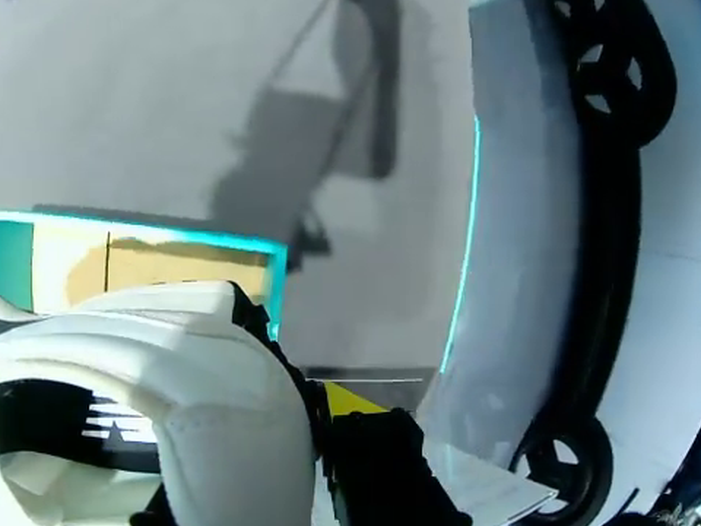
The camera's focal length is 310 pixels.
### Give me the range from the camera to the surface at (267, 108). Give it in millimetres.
347 millimetres

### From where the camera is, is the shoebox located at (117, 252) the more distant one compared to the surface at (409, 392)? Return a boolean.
false

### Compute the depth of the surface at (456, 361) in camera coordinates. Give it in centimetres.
59.3 centimetres

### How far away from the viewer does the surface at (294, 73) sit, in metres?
0.350 metres

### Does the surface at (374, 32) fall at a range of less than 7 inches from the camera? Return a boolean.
false

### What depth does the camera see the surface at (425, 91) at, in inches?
16.0 inches

